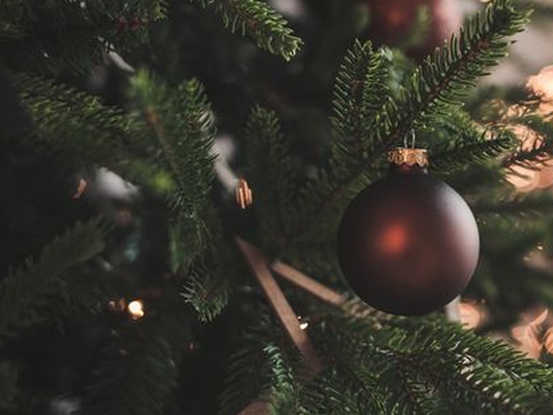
The distance from the camera to the maroon christmas ornament at pixel column 408, row 240 is 47.8 centimetres.
Relative to the camera, pixel column 367, row 340 sits at a depth of 52.4 centimetres.
Ranking pixel column 420, row 39 and pixel column 320, row 355 by depth, the farther comes out as pixel column 420, row 39.
The distance between the camera and the evergreen fir branch at pixel column 428, row 94 comes out to 48.8 centimetres.
